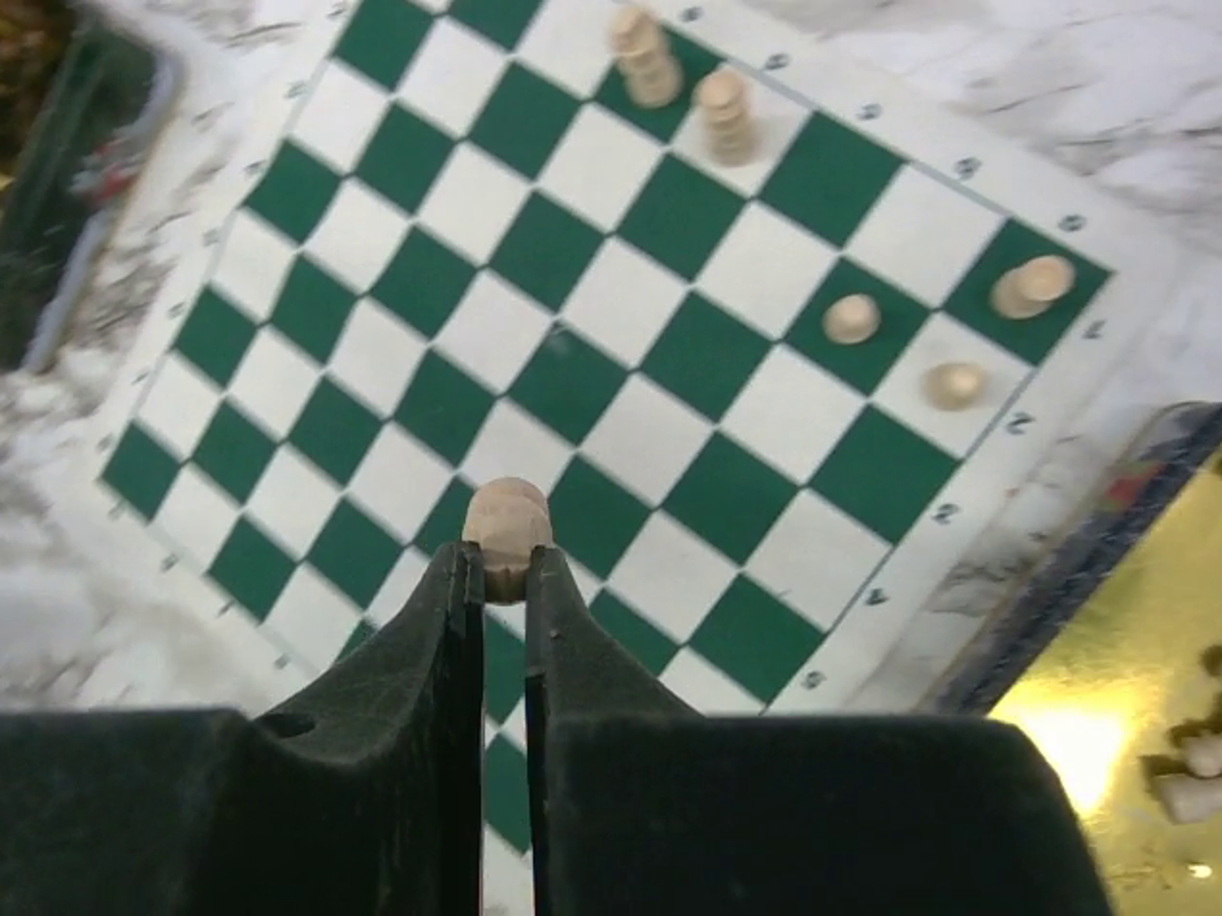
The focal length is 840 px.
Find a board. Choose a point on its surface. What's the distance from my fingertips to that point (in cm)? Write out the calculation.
Where the fingertips would meet: pixel (509, 564), depth ≈ 14.9 cm
Board: pixel (514, 295), depth ≈ 32.8 cm
Ahead = object depth - fingertip depth = 32.8 - 14.9 = 17.9 cm
Right of the fingertips ≈ -0.4 cm
Down from the fingertips ≈ -8.3 cm
Distance = sqrt(ahead^2 + right^2 + down^2) = sqrt(17.9^2 + (-0.4)^2 + (-8.3)^2) = 19.7 cm
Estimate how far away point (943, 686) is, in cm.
27.8
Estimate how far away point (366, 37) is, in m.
0.345
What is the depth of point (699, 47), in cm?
30.3
